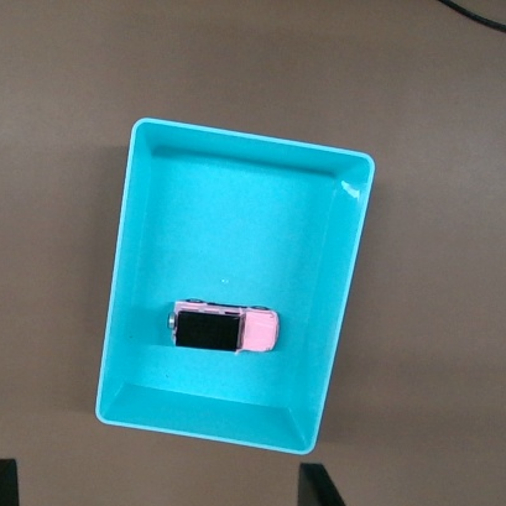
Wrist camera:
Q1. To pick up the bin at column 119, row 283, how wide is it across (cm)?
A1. Probably around 24.0 cm.

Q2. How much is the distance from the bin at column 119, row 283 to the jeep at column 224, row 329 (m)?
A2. Close to 0.129 m.

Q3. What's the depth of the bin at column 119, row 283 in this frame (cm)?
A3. That's 50.8 cm.

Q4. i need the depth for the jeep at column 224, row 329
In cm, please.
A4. That's 54.3 cm.

